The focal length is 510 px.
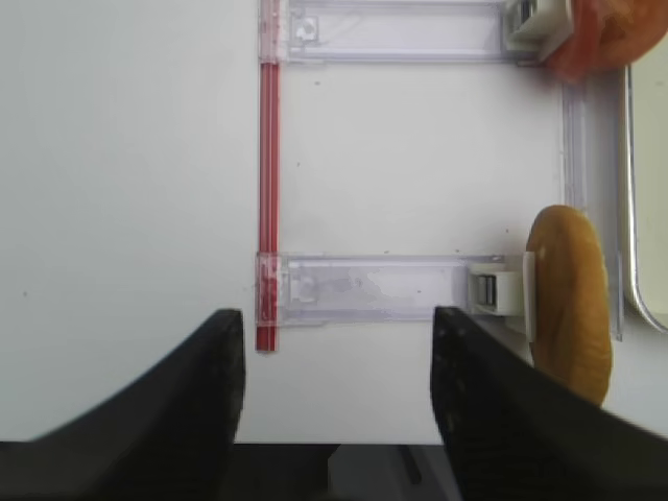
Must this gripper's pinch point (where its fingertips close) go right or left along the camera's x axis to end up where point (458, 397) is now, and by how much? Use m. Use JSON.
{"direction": "right", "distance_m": 0.023}

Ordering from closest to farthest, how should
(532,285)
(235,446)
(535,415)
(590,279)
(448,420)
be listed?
(535,415) → (448,420) → (590,279) → (532,285) → (235,446)

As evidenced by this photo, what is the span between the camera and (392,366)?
0.904 ft

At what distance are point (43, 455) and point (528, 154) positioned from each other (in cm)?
27.0

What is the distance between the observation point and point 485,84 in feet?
0.93

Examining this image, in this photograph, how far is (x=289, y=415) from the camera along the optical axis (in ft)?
0.90

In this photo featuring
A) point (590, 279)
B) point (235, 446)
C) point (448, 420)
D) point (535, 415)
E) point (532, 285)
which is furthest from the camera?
point (235, 446)

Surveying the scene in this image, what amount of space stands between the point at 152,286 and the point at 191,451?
20.8 cm

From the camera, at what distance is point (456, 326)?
103 mm

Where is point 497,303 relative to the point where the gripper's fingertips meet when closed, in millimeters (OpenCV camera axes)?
(73, 7, 114)

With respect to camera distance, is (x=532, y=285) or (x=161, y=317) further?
(x=161, y=317)

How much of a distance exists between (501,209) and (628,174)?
6.3 cm

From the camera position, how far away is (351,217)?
0.28 metres

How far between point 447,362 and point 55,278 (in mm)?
242

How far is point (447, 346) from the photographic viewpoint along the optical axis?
104mm

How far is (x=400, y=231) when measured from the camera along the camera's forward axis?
27.9 centimetres

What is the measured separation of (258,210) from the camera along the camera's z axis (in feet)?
0.91

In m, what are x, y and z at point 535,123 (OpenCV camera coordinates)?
(0.110, -0.057, 0.283)

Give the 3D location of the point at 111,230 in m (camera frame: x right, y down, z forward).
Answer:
(-0.120, 0.002, 0.276)

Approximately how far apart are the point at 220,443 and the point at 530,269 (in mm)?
169

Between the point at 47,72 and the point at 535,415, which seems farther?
the point at 47,72

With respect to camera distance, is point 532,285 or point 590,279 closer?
point 590,279

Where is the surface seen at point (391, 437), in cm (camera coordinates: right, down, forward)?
(3.0, 11.2, 27.3)

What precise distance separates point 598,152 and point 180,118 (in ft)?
0.75

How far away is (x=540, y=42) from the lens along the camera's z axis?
269mm

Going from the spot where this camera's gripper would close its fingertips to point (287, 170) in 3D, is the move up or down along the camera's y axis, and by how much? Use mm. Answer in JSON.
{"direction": "up", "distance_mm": 58}

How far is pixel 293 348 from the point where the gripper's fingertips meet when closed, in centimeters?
16.0
